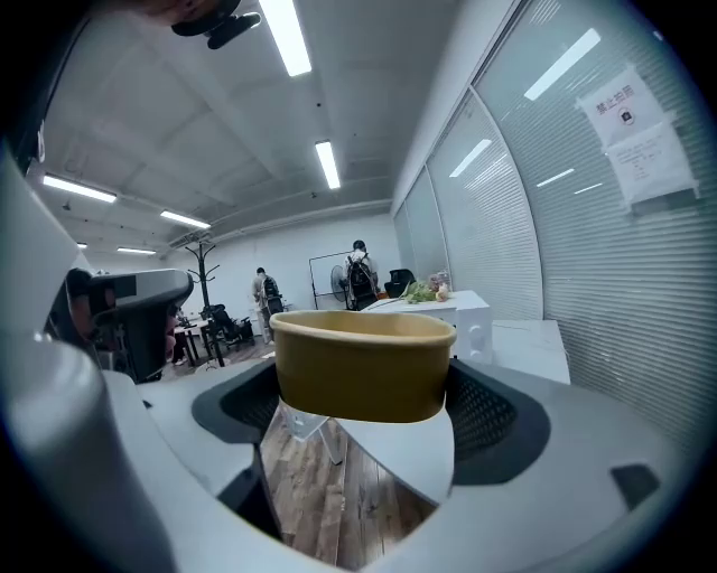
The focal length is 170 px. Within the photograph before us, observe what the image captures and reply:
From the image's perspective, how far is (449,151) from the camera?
53.45 inches

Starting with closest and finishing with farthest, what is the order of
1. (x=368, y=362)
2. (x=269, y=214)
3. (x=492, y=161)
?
(x=368, y=362) < (x=492, y=161) < (x=269, y=214)

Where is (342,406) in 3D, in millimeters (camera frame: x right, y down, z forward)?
(-7, 52, 61)

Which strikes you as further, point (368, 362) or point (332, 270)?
point (332, 270)

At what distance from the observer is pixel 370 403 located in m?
0.06

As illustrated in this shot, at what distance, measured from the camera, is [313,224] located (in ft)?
15.11

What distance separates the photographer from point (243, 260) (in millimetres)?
4688

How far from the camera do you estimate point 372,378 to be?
0.192ft

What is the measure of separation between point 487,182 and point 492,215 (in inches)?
10.44

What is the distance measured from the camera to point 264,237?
4.66 meters

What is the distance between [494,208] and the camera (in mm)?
1063

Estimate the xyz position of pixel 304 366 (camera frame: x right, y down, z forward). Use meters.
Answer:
(-0.022, 0.034, 0.063)

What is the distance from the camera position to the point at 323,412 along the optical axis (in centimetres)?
6.3

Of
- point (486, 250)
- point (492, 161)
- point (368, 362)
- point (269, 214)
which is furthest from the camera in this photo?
point (269, 214)

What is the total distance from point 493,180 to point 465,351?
51.38 inches

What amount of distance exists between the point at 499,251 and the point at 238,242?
623.3cm

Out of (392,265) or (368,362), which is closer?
(368,362)

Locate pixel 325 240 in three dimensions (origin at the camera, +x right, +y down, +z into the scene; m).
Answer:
(-0.943, -1.196, 4.605)

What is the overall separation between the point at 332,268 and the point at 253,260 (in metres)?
2.50

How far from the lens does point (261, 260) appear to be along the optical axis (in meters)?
4.68

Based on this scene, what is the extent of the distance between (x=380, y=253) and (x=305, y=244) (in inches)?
83.80

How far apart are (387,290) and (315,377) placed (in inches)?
97.24

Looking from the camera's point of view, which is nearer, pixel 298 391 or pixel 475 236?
pixel 298 391
